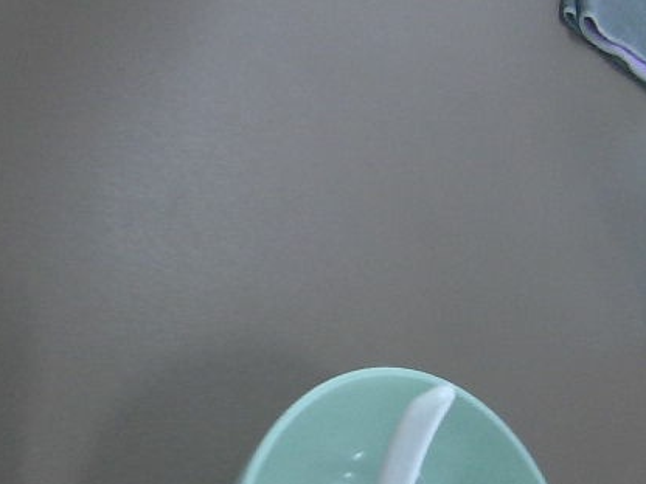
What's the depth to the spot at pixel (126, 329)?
The depth is 10.6 inches.
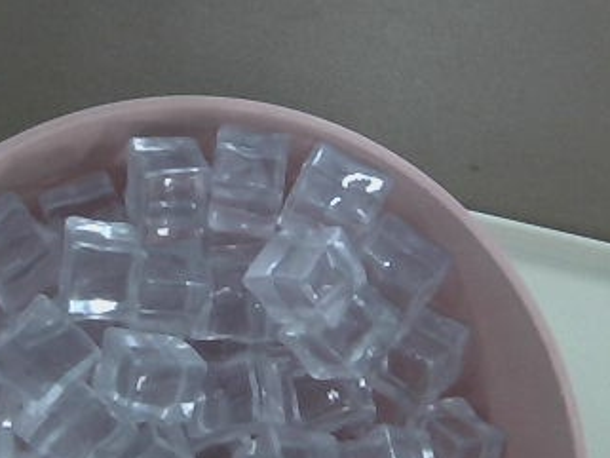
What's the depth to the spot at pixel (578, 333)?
The depth is 13.4 inches.
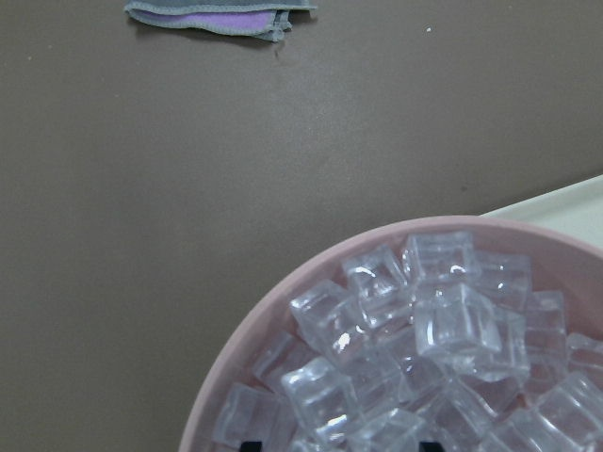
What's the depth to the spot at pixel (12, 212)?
The depth is 11.1 inches.
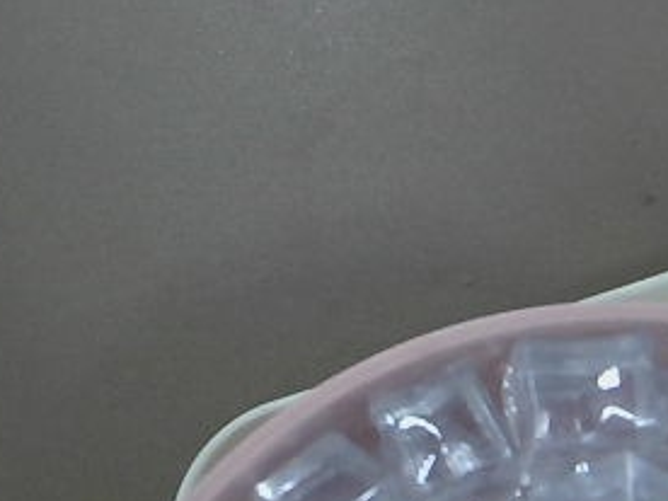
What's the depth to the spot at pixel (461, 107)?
The depth is 12.4 inches.
